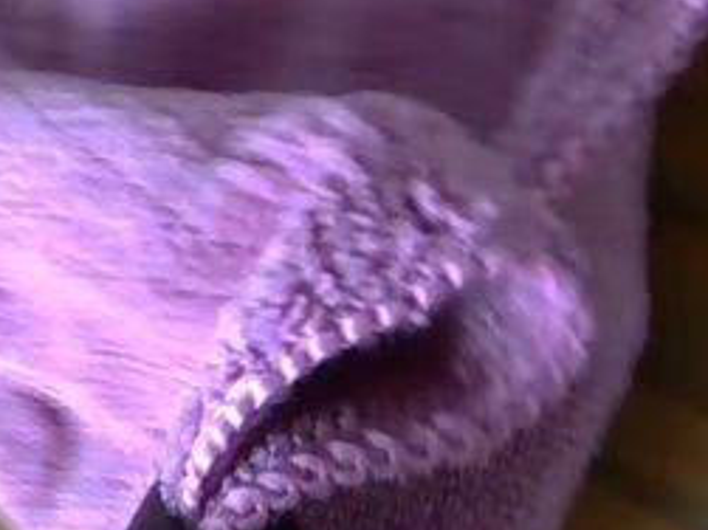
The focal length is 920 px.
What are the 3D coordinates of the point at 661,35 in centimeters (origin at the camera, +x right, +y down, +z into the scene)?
(3.7, -2.8, 11.6)

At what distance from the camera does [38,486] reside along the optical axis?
7.52 inches

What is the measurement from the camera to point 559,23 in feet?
0.417

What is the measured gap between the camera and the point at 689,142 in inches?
4.83

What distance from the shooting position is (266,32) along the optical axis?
0.168 m

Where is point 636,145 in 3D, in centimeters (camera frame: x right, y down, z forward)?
(3.4, -1.5, 12.0)

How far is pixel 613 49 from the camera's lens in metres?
0.120

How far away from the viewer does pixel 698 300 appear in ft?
0.400

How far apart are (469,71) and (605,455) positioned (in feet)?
0.187

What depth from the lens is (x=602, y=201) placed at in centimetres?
11.8

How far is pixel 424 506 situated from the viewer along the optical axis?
0.353ft

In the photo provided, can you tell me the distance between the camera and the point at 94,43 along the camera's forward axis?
0.200 m

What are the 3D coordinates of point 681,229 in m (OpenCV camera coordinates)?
(0.041, -0.005, 0.123)
